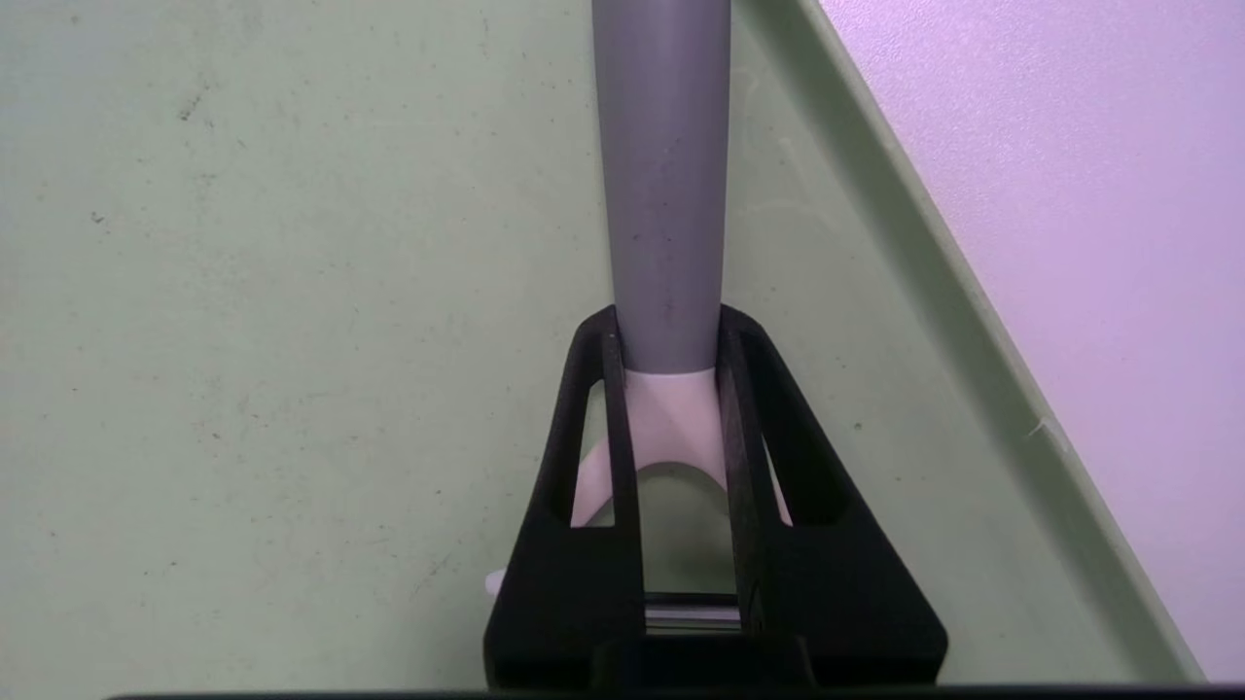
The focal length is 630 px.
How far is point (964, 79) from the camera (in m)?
0.128
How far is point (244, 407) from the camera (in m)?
0.132
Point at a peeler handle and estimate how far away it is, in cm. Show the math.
Pixel: (658, 37)
Edges: (605, 187), (725, 187)
Span in pixels = 725 − 605 = 120 px
Actual span ≈ 2.0 cm
Distance from the camera = focal length × actual span ÷ span in pixels = 630 × 2.0 ÷ 120 = 10.5 cm
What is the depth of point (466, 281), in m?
0.128
